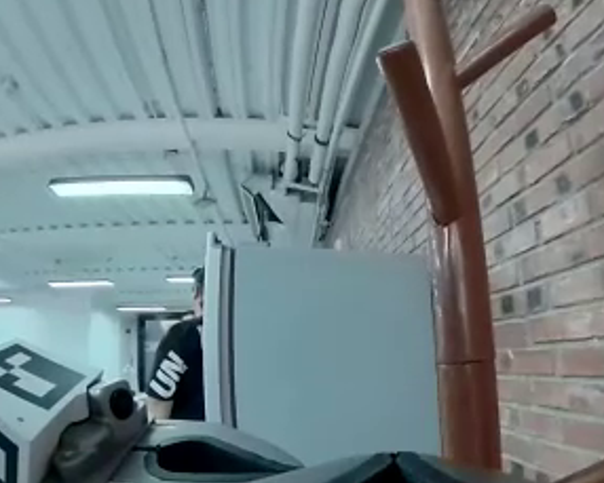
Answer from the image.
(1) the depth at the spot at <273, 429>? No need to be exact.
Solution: About 25 inches.
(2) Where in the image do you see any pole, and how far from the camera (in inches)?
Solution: <446, 199>, 6 inches
